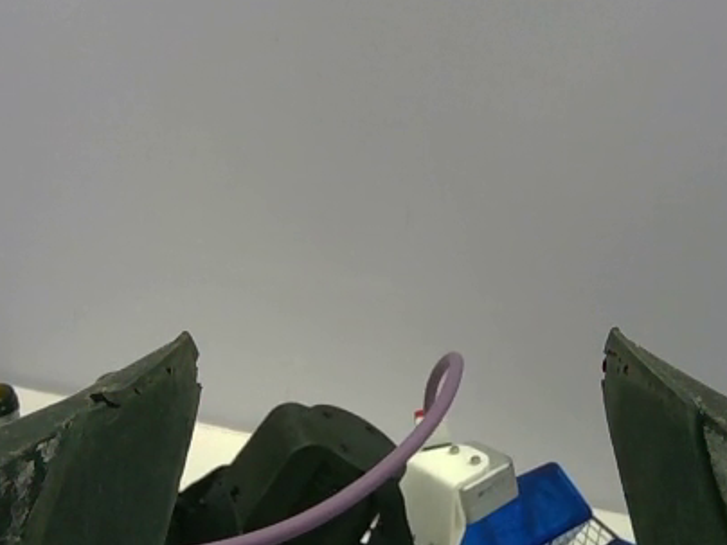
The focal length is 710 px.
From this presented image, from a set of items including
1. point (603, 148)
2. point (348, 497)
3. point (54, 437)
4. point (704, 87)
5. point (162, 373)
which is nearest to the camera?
point (54, 437)

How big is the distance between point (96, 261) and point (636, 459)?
0.877 metres

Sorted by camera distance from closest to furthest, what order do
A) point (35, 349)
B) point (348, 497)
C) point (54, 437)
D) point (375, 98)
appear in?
point (54, 437)
point (348, 497)
point (375, 98)
point (35, 349)

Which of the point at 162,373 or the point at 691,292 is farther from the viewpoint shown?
the point at 691,292

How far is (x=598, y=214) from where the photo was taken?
27.31 inches

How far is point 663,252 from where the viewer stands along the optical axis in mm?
688

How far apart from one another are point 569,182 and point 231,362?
474mm

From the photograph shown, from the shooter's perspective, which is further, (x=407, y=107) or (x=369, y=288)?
(x=369, y=288)

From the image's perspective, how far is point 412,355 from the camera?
0.823m

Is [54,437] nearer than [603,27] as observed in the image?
Yes

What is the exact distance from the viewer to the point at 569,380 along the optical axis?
30.45 inches

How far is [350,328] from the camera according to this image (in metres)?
0.835

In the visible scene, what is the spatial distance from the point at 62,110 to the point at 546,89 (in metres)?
0.549

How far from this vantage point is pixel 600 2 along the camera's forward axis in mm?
619

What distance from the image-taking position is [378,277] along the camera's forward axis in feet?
2.618

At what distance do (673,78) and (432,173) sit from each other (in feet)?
0.821

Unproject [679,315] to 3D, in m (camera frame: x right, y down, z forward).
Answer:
(0.328, 0.045, 0.706)

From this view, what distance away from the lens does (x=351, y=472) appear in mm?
319

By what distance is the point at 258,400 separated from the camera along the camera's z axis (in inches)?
36.11

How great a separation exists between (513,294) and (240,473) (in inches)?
18.82

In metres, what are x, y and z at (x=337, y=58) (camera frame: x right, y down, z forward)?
(-0.025, -0.216, 0.716)

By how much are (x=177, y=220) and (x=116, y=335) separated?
20.1 cm

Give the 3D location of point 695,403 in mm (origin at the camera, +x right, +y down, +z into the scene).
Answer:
(48, 19, 98)
